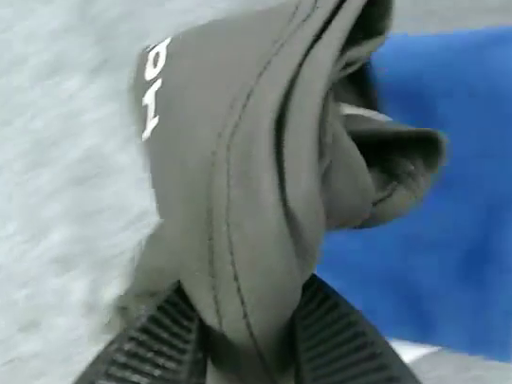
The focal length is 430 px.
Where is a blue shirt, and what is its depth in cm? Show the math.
Position in the image: (458, 209)
Opposite edges: (416, 340), (498, 28)
Size in pixels = √((498 − 416)² + (340 − 28)²) = 323 px
Physical size ≈ 19.3 cm
Depth = focal length × physical size ÷ size in pixels = 430 × 19.3 ÷ 323 = 25.7 cm
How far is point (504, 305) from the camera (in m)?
0.26
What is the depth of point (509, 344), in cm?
25.9
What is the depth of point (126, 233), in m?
0.29
